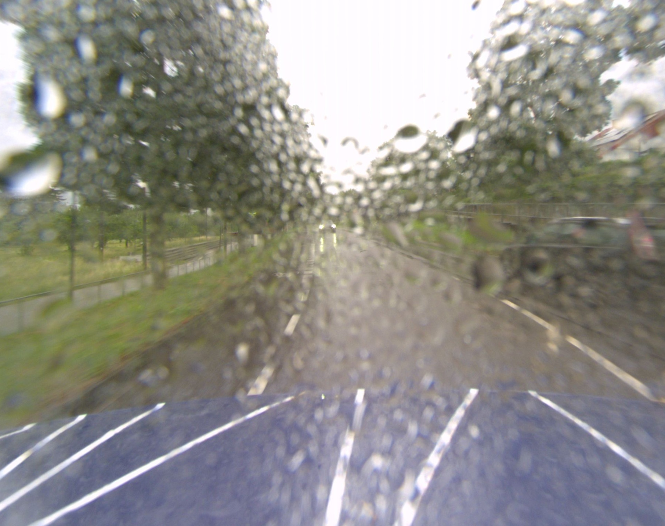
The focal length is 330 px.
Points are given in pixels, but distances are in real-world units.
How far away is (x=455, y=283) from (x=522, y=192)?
13.1 metres

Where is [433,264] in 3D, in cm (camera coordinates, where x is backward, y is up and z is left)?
(-1101, -6, -342)

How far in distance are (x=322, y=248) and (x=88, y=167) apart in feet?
43.5

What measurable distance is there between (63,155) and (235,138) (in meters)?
3.09

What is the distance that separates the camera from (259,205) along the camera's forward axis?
53.5 feet

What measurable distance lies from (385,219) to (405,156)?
15.5 m

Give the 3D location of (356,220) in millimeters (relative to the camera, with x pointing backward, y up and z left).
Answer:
(-55130, 7156, -4178)

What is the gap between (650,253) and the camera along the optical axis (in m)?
4.19

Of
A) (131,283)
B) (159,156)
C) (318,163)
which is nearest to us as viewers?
(159,156)

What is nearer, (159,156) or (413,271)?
(159,156)

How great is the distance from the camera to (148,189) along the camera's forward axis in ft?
25.4

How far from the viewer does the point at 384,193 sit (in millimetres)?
34474

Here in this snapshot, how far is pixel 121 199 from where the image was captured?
7.06m

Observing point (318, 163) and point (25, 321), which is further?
point (318, 163)

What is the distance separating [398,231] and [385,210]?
966cm

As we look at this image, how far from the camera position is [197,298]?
6.67 metres

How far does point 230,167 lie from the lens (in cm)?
834

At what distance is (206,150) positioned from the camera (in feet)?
22.2

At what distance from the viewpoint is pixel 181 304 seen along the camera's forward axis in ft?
20.5

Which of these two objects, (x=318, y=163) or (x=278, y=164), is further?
(x=318, y=163)

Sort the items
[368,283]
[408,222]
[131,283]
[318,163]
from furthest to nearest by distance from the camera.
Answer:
[318,163], [408,222], [131,283], [368,283]

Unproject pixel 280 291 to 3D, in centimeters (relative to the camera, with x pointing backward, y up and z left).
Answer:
(-831, -65, 119)

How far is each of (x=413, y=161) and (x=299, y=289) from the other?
43.7 meters
